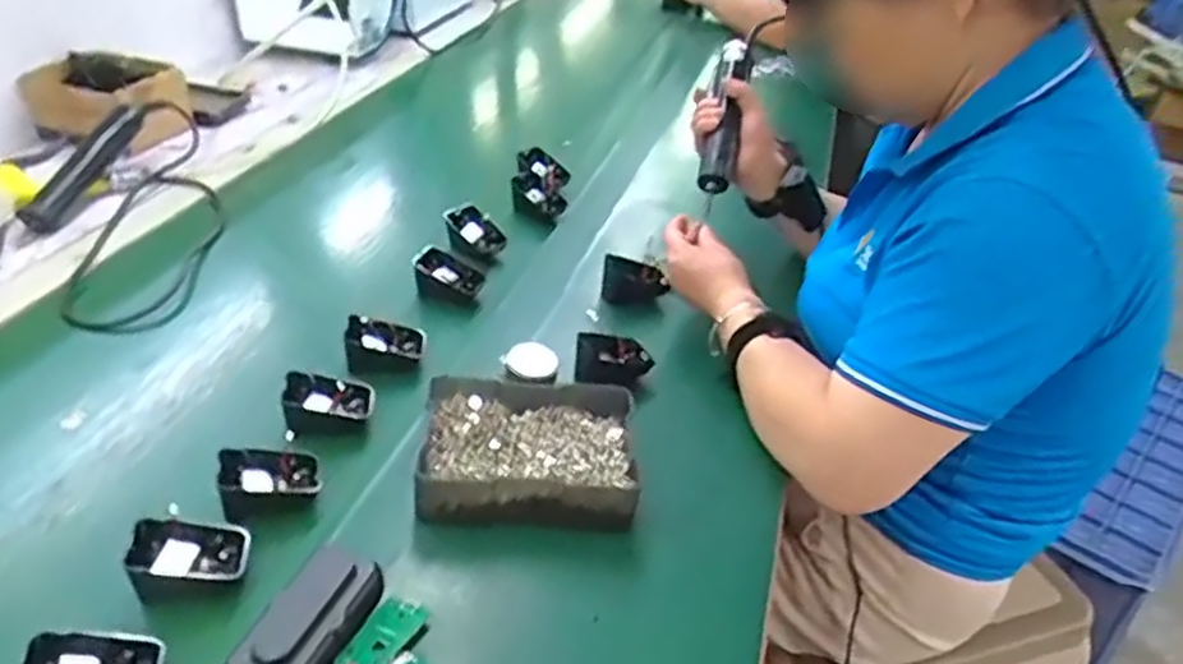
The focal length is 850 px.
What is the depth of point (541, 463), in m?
0.623
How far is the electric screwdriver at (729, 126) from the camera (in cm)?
92.0
